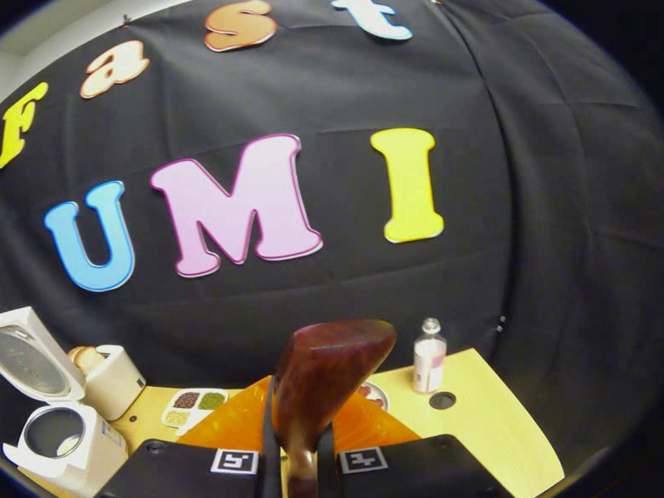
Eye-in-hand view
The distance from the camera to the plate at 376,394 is 19.0 inches.
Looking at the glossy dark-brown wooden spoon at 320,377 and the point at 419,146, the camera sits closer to the glossy dark-brown wooden spoon at 320,377.
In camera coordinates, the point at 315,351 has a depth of 2.5 inches.
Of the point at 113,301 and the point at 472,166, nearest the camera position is the point at 113,301.
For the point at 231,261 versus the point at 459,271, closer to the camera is the point at 231,261.
